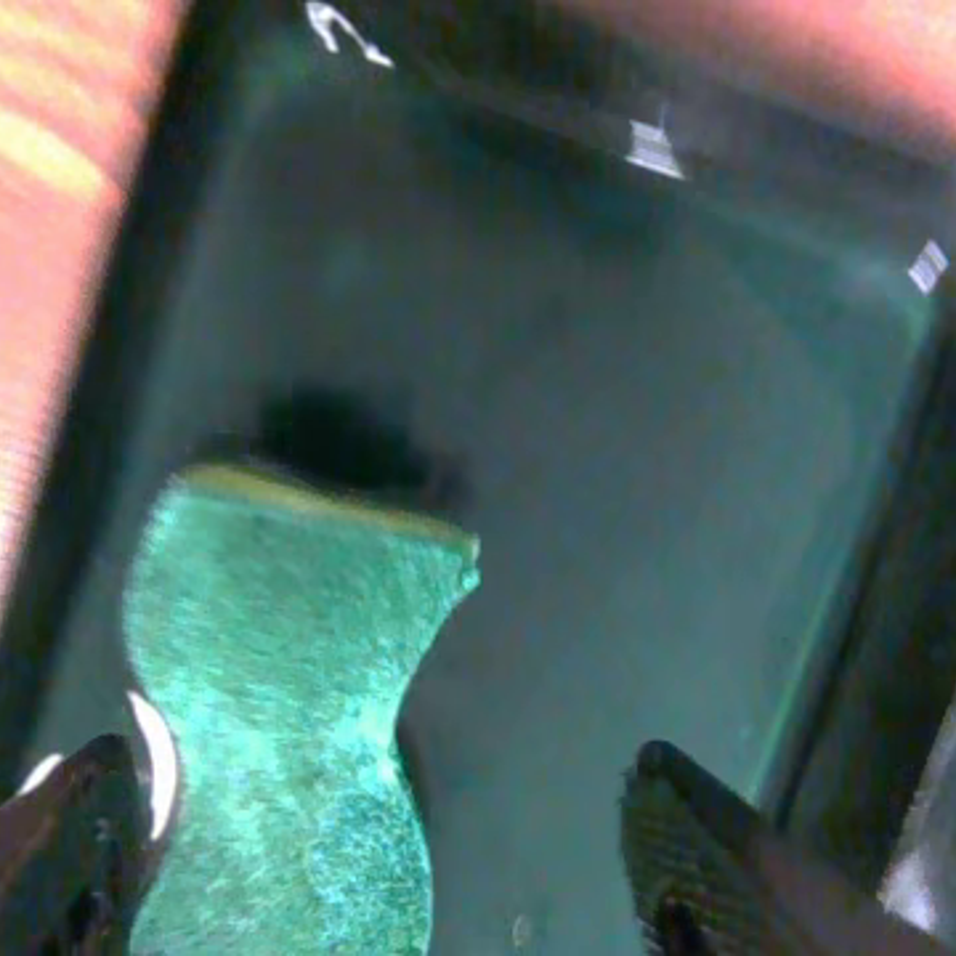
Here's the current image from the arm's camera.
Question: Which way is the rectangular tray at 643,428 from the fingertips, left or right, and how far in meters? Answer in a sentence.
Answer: Laterally, the rectangular tray at 643,428 lies away from the gripper tips by 0.061 m to the right.

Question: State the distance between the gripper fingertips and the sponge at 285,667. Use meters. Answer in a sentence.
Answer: The sponge at 285,667 is located 0.075 m from the end effector's fingertips.

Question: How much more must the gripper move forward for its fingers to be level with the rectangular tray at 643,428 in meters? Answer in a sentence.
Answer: The axial distance from the jaws to the rectangular tray at 643,428 is 0.114 m.

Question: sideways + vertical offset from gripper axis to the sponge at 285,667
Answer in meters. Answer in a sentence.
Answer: Aligning the claw with the sponge at 285,667 in the gripper's frame takes 0.018 m to the left and 0.035 m down.

